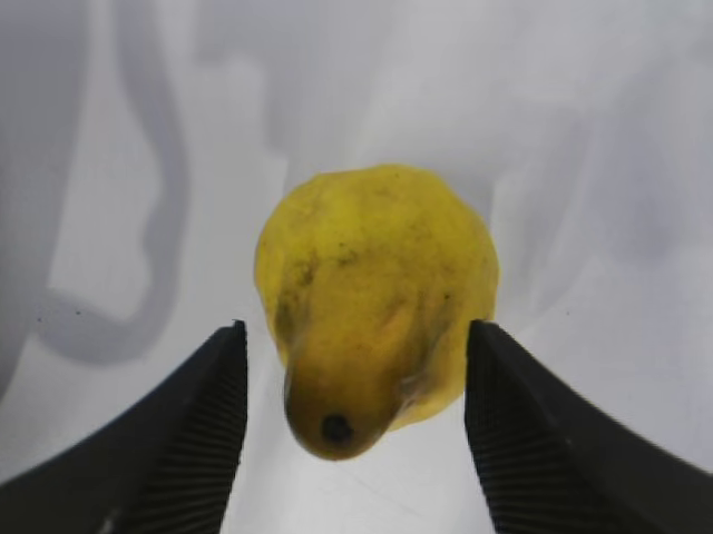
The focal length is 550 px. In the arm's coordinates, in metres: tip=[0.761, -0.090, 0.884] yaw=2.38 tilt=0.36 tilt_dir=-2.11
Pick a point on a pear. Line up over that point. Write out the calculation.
Pear: at (373, 300)
Where the gripper would land: (353, 361)
Offset right in the image ~ 0.005 m
Offset up in the image ~ 0.014 m
Image right, in the arm's axes = (cos(yaw), sin(yaw)) = (cos(2.38), sin(2.38)) = (-0.724, 0.690)
Image up, in the arm's axes = (-sin(yaw), cos(yaw)) = (-0.690, -0.724)
Move = offset right * image right + offset up * image up = 0.005 * (-0.724, 0.690) + 0.014 * (-0.690, -0.724) = (-0.013, -0.007) m
Goal = tip + move = (0.761, -0.090) + (-0.013, -0.007) = (0.748, -0.097) m
Length of the move = sqrt((-0.013)**2 + (-0.007)**2) = 0.015 m
Lined up before the move (within 0.02 m)? 0.015 < 0.02, so yes
